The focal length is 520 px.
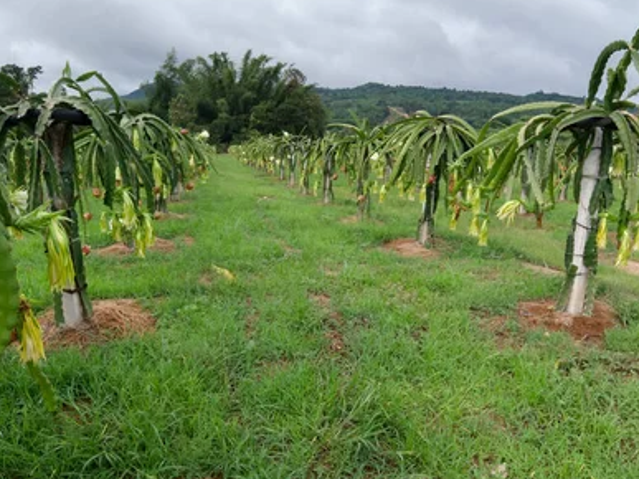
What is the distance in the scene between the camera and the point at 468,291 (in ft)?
15.5

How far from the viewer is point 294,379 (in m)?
2.89

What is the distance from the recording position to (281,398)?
2734 mm

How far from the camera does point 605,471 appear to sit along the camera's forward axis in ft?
7.90

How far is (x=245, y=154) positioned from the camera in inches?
1131

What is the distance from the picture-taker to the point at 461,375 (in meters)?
3.16

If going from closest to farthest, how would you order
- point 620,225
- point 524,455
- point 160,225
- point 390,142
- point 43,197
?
point 524,455 → point 43,197 → point 620,225 → point 390,142 → point 160,225

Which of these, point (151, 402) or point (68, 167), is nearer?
point (151, 402)

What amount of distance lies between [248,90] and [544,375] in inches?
1549

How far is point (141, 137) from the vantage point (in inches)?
188

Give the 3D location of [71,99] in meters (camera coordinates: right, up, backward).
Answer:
(-1.33, 0.75, -2.72)

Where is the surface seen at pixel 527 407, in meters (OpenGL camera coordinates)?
(1.11, -0.90, -2.85)

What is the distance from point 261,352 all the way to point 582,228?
247cm

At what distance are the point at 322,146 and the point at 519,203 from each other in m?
7.72

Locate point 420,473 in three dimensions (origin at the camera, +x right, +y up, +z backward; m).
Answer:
(0.44, -1.02, -2.28)

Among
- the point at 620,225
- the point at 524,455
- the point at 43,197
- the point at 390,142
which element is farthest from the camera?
the point at 390,142

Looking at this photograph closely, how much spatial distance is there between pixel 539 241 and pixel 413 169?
3.11 metres

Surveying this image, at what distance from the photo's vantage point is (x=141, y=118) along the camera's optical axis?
503 centimetres

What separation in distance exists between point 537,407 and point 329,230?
191 inches

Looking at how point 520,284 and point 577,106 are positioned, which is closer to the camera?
point 577,106

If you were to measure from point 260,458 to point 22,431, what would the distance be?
1.06 m

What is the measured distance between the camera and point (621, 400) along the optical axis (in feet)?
9.85

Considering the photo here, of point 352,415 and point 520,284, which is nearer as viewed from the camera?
point 352,415
